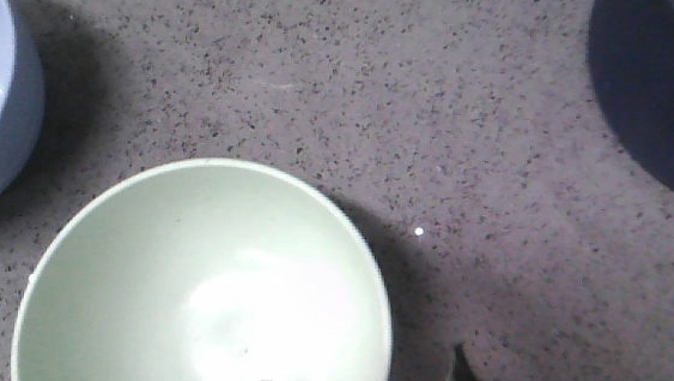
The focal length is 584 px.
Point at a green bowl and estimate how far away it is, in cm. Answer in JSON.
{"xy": [202, 334], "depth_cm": 25.1}
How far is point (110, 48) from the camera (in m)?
0.292
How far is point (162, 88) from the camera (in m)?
0.285
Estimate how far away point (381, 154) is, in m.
0.268
